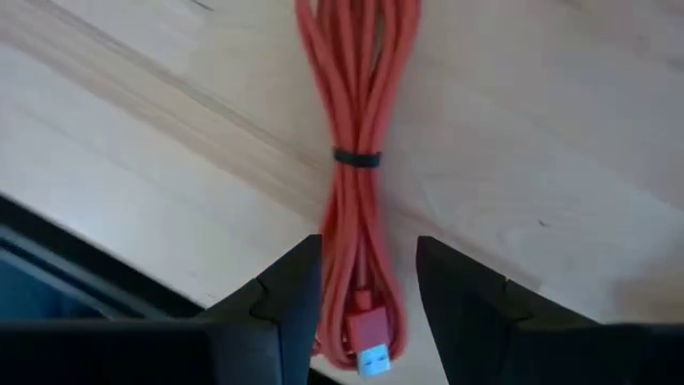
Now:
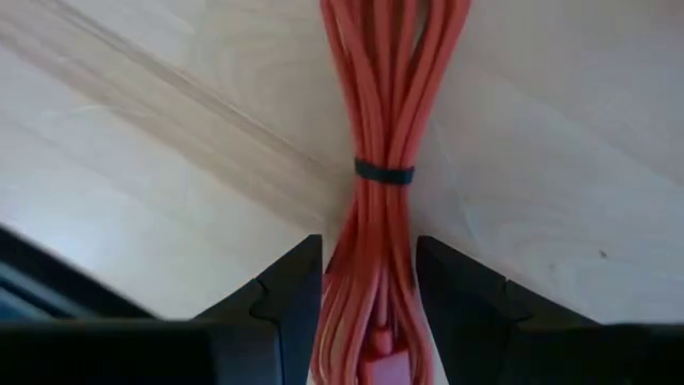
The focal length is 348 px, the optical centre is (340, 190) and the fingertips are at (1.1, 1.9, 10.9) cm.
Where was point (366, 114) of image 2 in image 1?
[335, 111]
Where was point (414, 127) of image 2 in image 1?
[374, 119]
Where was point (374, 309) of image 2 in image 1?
[354, 273]
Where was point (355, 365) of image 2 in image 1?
[340, 320]
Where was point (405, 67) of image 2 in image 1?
[366, 73]
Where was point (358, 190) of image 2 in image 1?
[336, 174]
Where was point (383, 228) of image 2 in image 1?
[357, 206]
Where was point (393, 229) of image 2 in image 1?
[366, 206]
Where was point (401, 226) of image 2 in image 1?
[372, 203]
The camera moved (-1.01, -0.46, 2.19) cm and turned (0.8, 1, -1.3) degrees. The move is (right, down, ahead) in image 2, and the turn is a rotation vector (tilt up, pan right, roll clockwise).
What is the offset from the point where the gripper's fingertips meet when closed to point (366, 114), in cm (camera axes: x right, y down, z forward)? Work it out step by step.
Same point in image 1: (335, 111)
Lens distortion: small
Corrected for the turn = (335, 111) rotated by (-0.8, -1, 1.3) degrees = (331, 116)
Shift in x = 331 − 366 = -35 px
Pixels from centre = 331 − 340 = -9 px
Depth = (focal length × move right − pixels from centre × move ahead) ÷ shift = (348 × (-1.01) − (-9) × 2.19) ÷ (-35) = (-351.48 − (-19.71)) ÷ (-35) = -331.77 ÷ (-35) = 9.5 cm
Right of the camera = (x − centre x) × depth ÷ focal length = (366 − 340) × 9.5 ÷ 348 = 0.7 cm
Down from the camera = (y − centre y) × depth ÷ focal length = (114 − 190) × 9.5 ÷ 348 = -2.1 cm
Offset = (right, down, depth) − fingertips = (0.7, -2.1, 9.5) − (1.1, 1.9, 10.9) = (-0.4, -4.0, -1.4) cm
Between the fingers? no
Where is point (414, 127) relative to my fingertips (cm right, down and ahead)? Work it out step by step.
Same point in image 1: (374, 119)
Lens distortion: small
Corrected for the turn = (374, 119) rotated by (-0.8, -1, 1.3) degrees = (369, 125)
Shift in x = 369 − 414 = -45 px
Pixels from centre = 369 − 340 = 29 px
Depth = (focal length × move right − pixels from centre × move ahead) ÷ shift = (348 × (-1.01) − 29 × 2.19) ÷ (-45) = (-351.48 − 63.51) ÷ (-45) = -414.99 ÷ (-45) = 9.2 cm
Right of the camera = (x − centre x) × depth ÷ focal length = (414 − 340) × 9.2 ÷ 348 = 2.0 cm
Down from the camera = (y − centre y) × depth ÷ focal length = (127 − 190) × 9.2 ÷ 348 = -1.7 cm
Offset = (right, down, depth) − fingertips = (2.0, -1.7, 9.2) − (1.1, 1.9, 10.9) = (0.9, -3.6, -1.7) cm
Between the fingers? no
